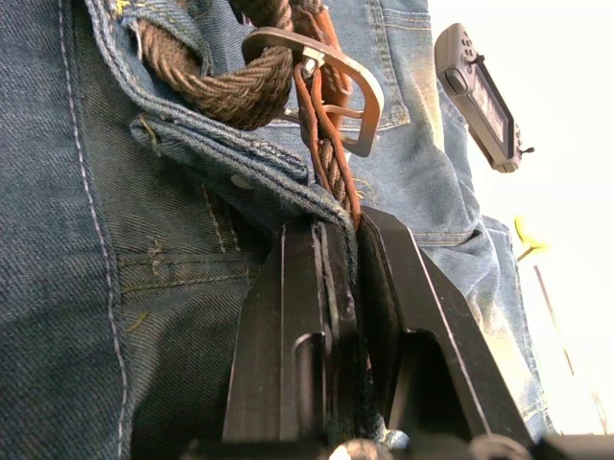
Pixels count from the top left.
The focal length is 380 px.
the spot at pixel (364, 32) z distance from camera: 0.27 meters
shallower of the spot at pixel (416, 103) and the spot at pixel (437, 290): The spot at pixel (437, 290)
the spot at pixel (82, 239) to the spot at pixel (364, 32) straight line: 0.25 meters
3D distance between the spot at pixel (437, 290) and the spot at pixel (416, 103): 0.25 meters
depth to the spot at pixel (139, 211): 0.10 meters
